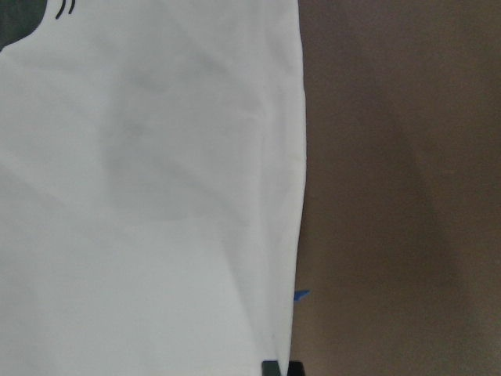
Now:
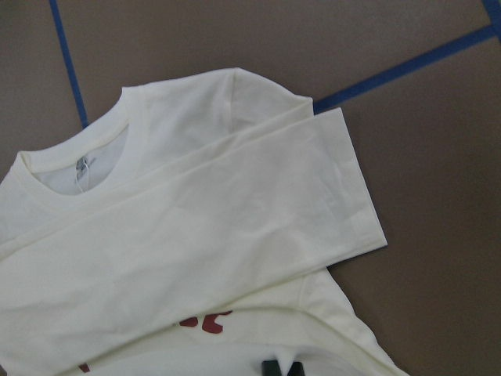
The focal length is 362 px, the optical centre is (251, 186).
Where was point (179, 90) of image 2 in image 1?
out of view
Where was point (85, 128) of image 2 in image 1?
out of view
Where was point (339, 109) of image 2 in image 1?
out of view
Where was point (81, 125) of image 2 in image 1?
out of view
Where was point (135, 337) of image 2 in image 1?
out of view
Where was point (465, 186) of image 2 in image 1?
out of view
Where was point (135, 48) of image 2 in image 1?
out of view
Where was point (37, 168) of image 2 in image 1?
out of view
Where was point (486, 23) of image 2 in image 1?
out of view
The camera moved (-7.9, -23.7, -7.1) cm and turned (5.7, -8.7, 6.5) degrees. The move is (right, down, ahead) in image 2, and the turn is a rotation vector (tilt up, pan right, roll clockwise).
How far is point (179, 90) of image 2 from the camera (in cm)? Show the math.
Same point in image 1: out of view, so can't triangulate
Depth by eye ≈ 36.3 cm
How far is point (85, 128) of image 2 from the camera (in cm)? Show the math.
Same point in image 1: out of view, so can't triangulate
Depth by eye ≈ 40.9 cm
